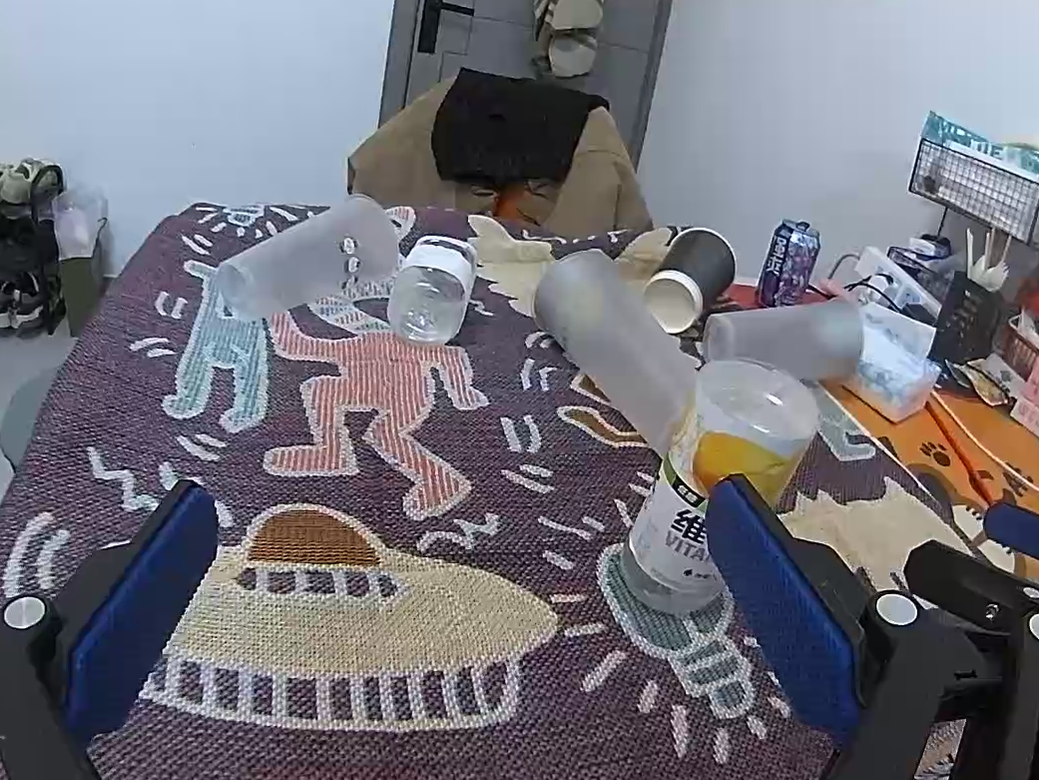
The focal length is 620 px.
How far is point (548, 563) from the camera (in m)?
0.314
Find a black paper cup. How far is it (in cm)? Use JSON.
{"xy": [694, 276], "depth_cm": 59.8}
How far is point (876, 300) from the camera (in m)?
0.774
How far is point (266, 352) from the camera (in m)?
0.460
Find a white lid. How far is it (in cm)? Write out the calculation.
Position in the image: (439, 258)
Edge pixels: (412, 247), (475, 271)
Apparent size = √((475 − 412)² + (271 − 247)²) = 67 px
Real size ≈ 6.1 cm
Distance from the camera = focal length × real size / apparent size = 620 × 6.1 / 67 = 56.4 cm
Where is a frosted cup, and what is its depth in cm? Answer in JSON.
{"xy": [614, 341], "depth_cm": 45.5}
